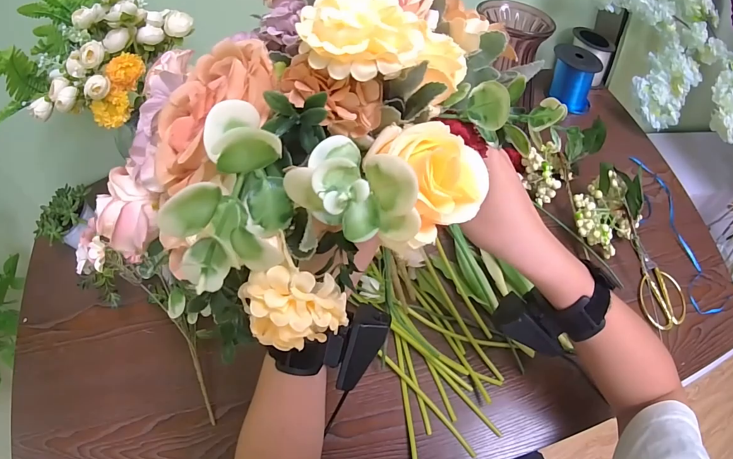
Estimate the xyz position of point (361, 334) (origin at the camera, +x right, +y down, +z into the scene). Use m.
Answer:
(-0.004, 0.076, 0.277)

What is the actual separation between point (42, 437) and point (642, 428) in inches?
28.91

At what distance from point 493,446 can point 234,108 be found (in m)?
0.383

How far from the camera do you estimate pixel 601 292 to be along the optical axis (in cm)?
24.3

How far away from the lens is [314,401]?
0.289 meters

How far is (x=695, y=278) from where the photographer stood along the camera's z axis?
0.415 metres

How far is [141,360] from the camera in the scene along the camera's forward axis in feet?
1.383

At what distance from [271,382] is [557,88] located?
0.653m

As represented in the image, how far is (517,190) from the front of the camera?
0.242 m

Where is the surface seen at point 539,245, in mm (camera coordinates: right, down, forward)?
(116, 7, 242)

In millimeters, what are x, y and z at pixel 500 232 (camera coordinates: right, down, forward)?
(86, 0, 241)

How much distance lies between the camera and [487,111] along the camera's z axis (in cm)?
17.0

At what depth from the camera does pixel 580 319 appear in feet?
0.798

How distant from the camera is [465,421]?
0.358 meters

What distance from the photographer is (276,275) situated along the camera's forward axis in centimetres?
14.2
